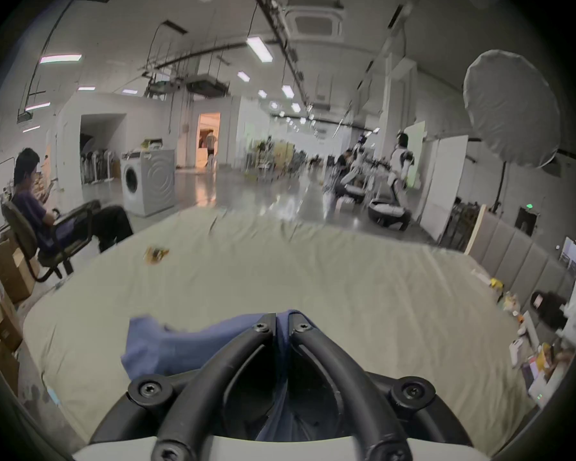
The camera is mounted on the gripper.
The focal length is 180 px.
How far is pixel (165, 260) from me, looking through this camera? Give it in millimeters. Around 531 mm
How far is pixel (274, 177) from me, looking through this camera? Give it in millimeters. Around 5731 mm
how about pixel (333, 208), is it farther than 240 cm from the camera Yes
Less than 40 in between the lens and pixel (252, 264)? Yes
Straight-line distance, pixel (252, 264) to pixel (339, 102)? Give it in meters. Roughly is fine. Around 7.77 m
